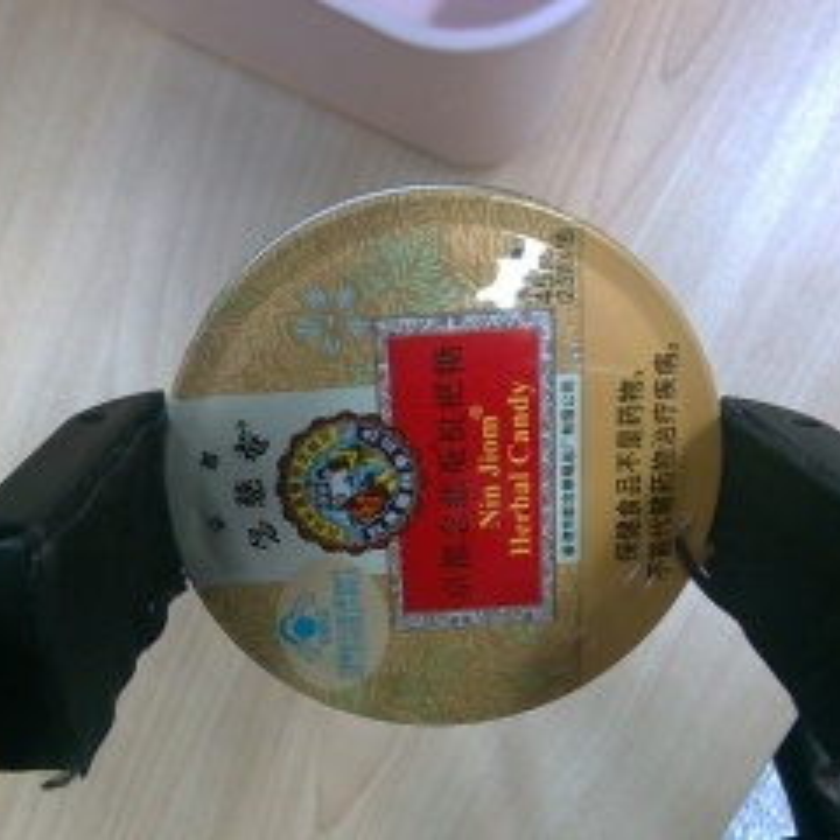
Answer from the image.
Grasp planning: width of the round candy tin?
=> 7cm
